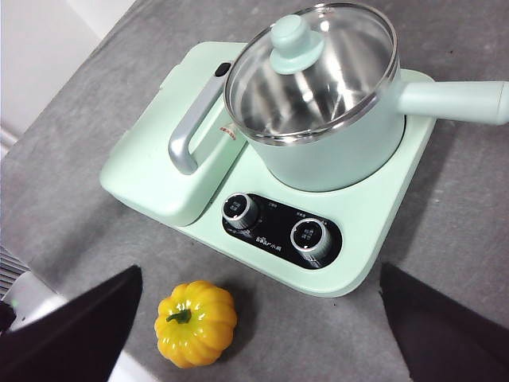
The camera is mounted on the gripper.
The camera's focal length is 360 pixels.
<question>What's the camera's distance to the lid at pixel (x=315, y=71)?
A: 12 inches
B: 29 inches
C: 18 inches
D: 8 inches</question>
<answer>A</answer>
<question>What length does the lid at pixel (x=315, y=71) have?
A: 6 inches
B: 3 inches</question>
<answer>A</answer>
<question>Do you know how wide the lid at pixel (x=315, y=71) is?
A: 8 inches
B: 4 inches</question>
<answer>B</answer>
